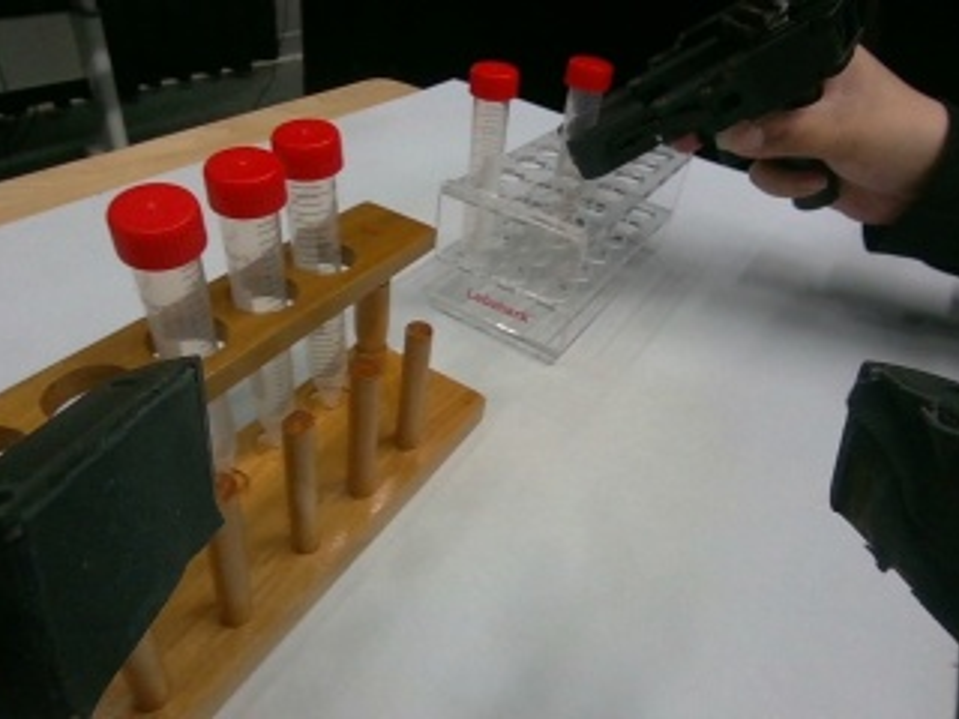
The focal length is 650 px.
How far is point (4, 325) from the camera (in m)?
0.310
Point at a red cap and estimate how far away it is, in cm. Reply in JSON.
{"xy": [154, 211], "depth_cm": 14.9}
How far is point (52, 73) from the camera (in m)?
1.573
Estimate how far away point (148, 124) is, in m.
2.026
